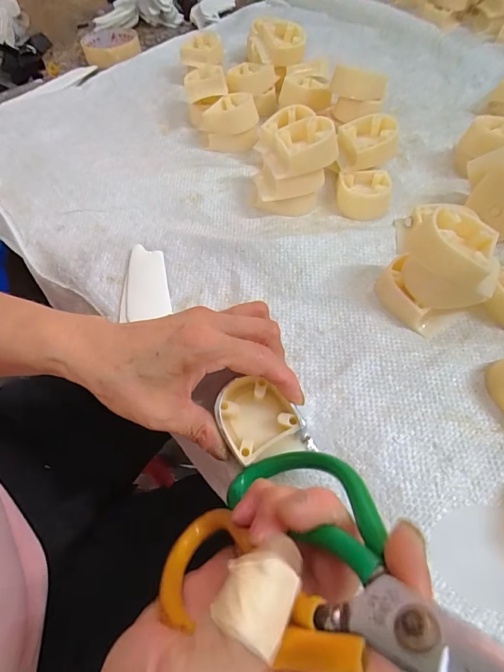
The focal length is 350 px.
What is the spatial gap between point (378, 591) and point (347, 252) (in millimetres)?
246

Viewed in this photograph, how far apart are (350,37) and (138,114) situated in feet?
1.209

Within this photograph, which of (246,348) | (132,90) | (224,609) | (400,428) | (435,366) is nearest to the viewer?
(224,609)

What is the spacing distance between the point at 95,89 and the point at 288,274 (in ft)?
1.430

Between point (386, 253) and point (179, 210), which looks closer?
point (386, 253)

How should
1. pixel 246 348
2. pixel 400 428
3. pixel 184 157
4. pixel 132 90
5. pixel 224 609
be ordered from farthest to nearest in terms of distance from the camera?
pixel 132 90
pixel 184 157
pixel 400 428
pixel 246 348
pixel 224 609

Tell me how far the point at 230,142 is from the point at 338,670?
429 mm

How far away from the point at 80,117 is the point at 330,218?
1.182 feet

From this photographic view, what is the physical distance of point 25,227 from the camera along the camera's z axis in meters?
0.343

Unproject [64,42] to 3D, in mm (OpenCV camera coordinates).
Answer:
(-304, -478, 573)

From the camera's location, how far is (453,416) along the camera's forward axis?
0.733ft

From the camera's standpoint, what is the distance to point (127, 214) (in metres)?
0.345

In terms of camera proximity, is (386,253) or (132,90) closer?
(386,253)

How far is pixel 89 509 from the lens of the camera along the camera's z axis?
32.1 cm

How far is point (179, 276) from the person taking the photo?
0.302 metres

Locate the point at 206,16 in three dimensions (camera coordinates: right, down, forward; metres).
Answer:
(-0.075, -0.523, 0.577)

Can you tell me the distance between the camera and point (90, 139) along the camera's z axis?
0.417 metres

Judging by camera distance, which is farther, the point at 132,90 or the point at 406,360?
the point at 132,90

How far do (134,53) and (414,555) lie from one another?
679 mm

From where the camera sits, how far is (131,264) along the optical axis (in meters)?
0.308

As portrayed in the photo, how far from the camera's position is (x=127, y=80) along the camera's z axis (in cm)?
49.8

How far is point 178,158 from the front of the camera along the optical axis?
388mm

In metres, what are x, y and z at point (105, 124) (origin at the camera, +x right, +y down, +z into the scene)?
(-0.182, -0.263, 0.439)
